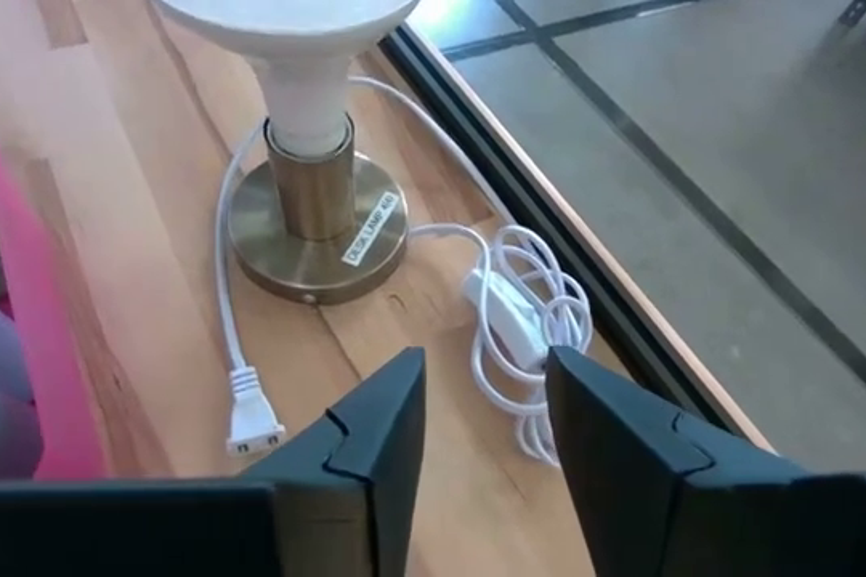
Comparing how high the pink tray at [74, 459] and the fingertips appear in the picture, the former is lower.
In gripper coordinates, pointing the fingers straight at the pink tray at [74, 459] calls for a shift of 145 mm left and 68 mm down.
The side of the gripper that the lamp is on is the left.
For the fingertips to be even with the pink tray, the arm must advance 56 mm.
